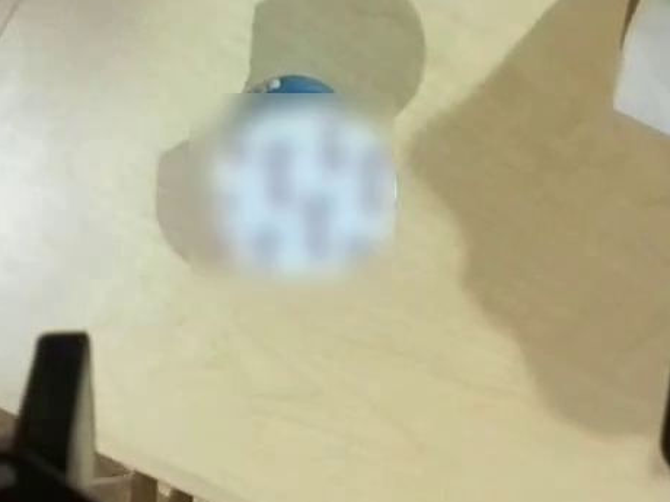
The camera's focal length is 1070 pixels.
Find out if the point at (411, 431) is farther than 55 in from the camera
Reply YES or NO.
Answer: NO
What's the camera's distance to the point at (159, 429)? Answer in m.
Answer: 0.704 m from the camera.
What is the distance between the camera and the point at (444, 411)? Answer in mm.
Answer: Roughly 725 mm from the viewpoint.
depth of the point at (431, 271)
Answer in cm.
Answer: I'd say 67.4 cm.
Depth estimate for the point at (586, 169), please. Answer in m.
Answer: About 0.656 m.
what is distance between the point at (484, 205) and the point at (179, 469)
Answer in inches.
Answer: It's about 10.6 in.
